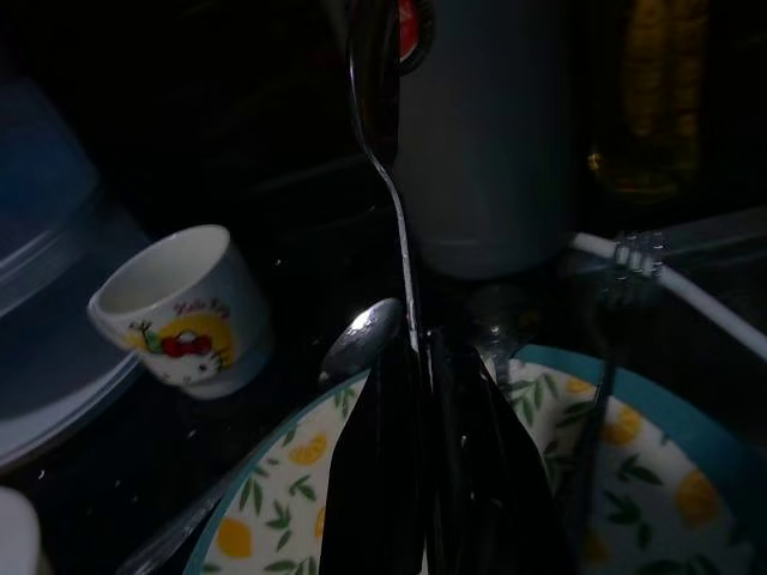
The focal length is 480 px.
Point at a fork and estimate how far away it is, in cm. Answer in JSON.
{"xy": [627, 298], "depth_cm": 29.6}
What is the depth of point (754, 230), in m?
0.299
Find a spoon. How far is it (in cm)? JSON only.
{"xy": [374, 328], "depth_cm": 28.5}
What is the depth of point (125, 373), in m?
0.336
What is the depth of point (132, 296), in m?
0.296
